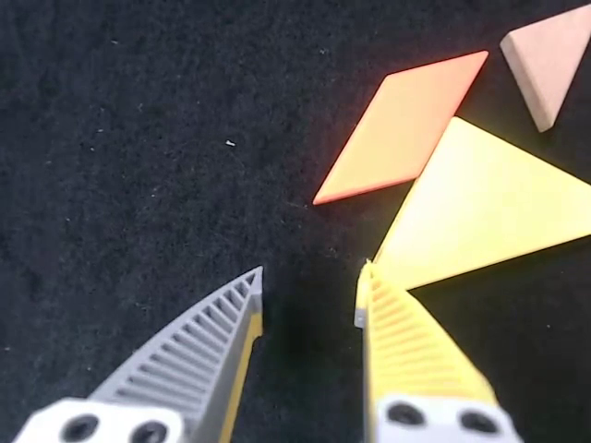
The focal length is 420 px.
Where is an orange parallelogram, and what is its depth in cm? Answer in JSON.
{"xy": [402, 125], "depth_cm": 14.1}
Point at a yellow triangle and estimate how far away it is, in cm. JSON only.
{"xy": [489, 212], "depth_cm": 13.4}
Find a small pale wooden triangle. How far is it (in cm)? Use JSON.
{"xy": [549, 60], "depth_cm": 14.2}
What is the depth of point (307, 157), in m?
0.143
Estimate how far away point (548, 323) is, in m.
0.136
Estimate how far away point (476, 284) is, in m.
0.138
